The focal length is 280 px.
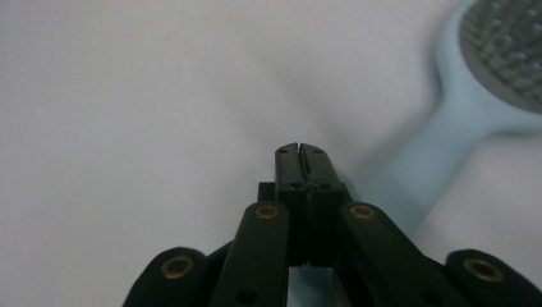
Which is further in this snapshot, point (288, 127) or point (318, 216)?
point (288, 127)

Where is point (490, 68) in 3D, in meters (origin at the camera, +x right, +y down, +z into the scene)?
(0.104, -0.040, 0.130)

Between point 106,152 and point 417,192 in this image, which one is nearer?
point 417,192

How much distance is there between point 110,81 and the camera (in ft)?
0.457

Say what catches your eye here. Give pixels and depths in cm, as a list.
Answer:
- hairbrush (448,140): 12.4 cm

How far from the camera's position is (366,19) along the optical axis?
0.148 m

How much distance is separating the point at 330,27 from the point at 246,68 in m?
0.050

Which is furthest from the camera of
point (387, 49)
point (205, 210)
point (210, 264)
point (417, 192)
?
point (387, 49)

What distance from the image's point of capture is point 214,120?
131 mm

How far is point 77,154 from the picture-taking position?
128 mm

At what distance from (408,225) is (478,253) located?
1.31 inches

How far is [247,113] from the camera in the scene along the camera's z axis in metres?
0.132

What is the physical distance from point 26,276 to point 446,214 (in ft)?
0.574

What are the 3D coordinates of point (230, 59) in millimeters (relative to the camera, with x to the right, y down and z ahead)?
(-20, -48, 142)

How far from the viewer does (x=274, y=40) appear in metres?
0.145

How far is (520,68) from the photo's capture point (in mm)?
129

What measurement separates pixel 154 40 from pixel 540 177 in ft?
0.635

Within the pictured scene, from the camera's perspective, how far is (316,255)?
78 mm
